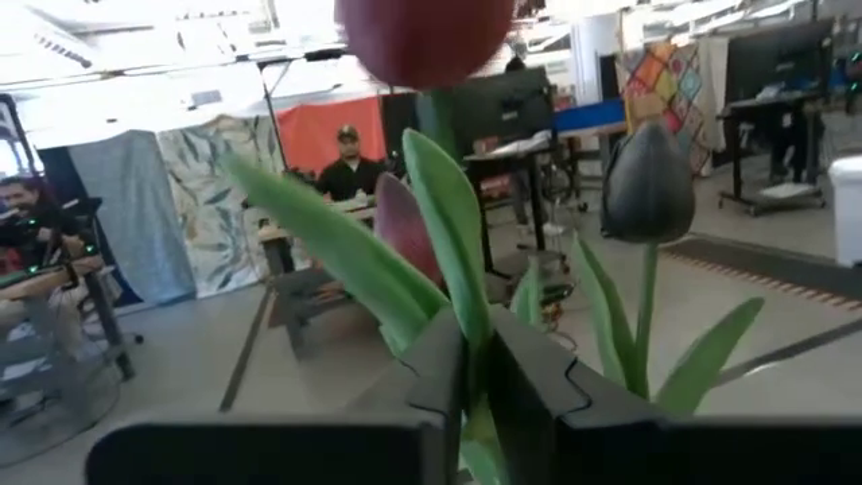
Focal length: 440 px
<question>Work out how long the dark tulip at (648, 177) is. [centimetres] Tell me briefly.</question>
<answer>It measures roughly 4.8 cm.</answer>
